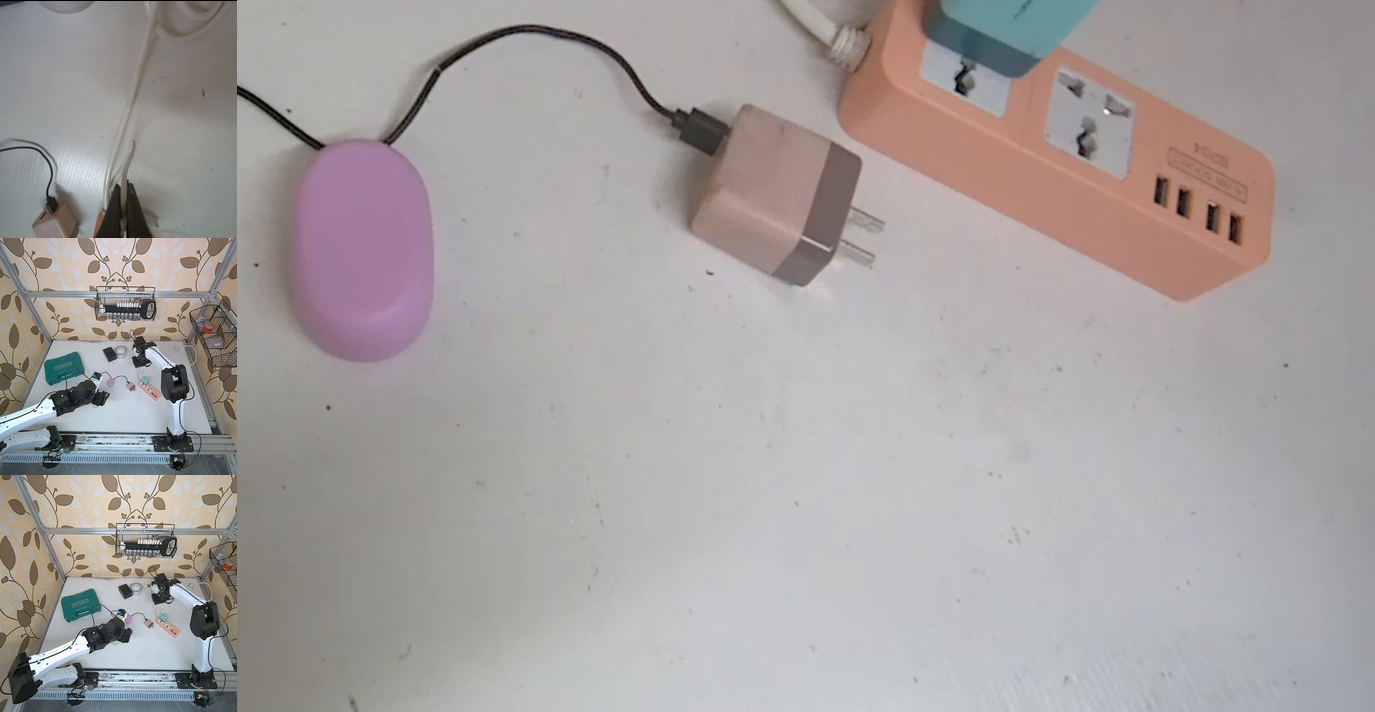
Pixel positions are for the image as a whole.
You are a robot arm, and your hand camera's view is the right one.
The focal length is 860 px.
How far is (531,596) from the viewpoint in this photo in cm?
23.4

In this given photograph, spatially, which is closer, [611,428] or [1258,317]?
[611,428]

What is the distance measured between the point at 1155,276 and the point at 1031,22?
4.36 inches

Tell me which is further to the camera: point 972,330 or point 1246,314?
point 1246,314

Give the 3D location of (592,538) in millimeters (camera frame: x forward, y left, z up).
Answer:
(247, 65, -51)

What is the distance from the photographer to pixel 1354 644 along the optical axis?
36.1 cm

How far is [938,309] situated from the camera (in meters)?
0.326

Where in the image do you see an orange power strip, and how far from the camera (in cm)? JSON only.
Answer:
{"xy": [1090, 186], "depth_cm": 33.1}

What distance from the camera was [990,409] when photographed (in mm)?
323

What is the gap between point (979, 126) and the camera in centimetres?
31.6

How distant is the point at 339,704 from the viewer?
0.203 m

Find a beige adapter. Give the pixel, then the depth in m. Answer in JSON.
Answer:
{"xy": [776, 193], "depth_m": 0.281}

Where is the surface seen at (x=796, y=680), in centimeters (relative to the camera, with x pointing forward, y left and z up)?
(26.3, 0.5, -9.2)

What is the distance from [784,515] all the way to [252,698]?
0.162 m

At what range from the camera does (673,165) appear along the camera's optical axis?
29.6 centimetres

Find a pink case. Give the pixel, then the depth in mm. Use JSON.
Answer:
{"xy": [361, 263], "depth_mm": 214}

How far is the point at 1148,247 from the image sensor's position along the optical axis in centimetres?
34.9

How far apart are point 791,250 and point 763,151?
0.032m

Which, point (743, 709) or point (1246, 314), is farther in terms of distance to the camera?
point (1246, 314)
